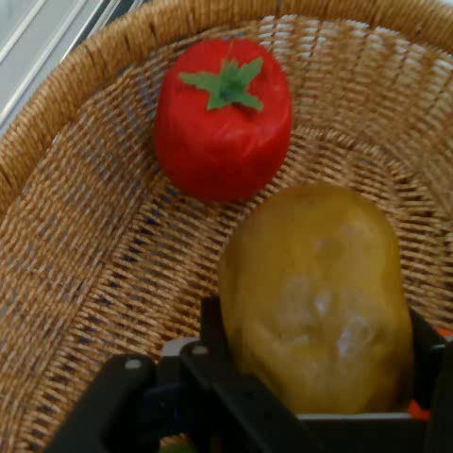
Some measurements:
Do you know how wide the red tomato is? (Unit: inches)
about 2.6 inches
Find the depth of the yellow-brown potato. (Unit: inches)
about 5.5 inches
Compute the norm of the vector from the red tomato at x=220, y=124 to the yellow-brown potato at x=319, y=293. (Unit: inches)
about 5.2 inches
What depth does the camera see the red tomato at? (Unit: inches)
about 10.1 inches
